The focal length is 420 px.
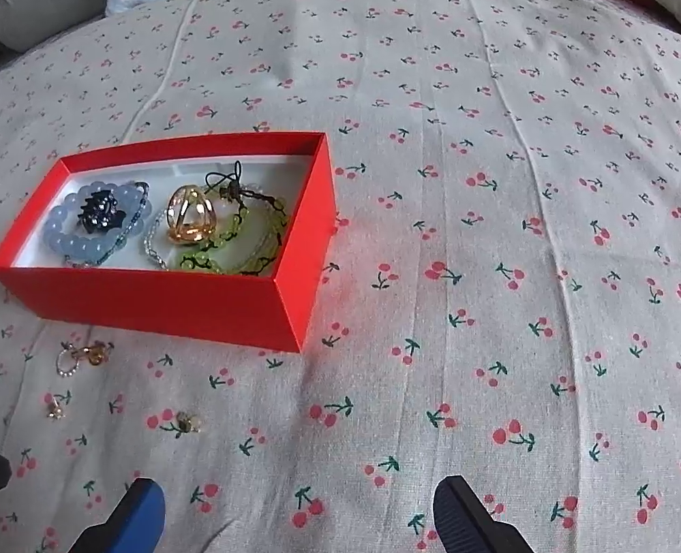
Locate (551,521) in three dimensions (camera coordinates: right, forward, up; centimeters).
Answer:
(8.9, 13.4, -9.3)

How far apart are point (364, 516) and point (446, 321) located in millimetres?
93

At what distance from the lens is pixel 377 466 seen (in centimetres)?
15.3

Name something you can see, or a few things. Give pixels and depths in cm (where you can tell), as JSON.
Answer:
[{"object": "red jewelry box", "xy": [161, 301], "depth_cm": 17.0}, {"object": "green bead bracelet", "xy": [244, 248]}, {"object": "earring", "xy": [185, 423], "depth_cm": 17.2}]

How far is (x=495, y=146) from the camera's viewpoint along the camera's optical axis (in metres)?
0.26

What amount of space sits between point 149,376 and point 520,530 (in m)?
0.18

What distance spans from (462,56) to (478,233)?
0.689 feet

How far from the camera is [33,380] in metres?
0.19

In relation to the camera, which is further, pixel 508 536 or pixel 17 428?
pixel 17 428

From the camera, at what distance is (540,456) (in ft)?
0.49

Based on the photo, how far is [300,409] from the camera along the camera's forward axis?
0.17 meters

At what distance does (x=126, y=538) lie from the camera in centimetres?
7.1

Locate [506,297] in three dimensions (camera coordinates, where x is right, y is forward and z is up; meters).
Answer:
(0.080, 0.193, -0.007)

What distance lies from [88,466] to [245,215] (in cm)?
14.4

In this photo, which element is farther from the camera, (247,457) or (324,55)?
(324,55)

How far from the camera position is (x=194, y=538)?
139 millimetres

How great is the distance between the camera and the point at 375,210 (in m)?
0.23
